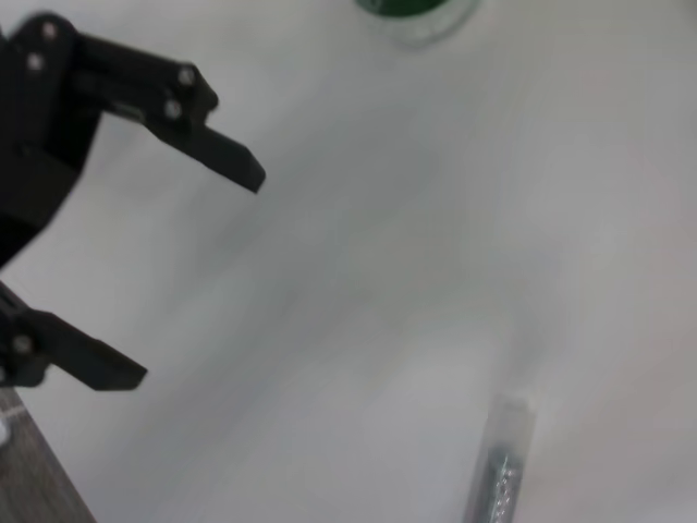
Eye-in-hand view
Of the spot at pixel (149, 35) and the spot at pixel (652, 220), which has the smaller depth?
The spot at pixel (652, 220)

What depth does the camera see the spot at pixel (441, 279) at? Answer in mm. A rough figure will do.
Roughly 297 millimetres

Estimate the camera's range to the spot at pixel (453, 247). Answer in mm. A rough figure will do.
Roughly 298 millimetres

